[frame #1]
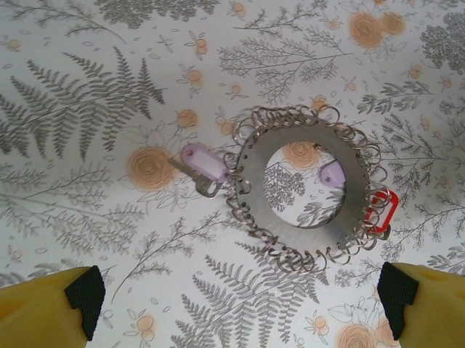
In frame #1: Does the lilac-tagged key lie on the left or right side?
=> right
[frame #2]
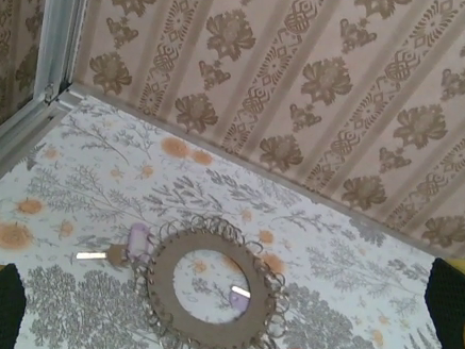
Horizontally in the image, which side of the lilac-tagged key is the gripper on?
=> right
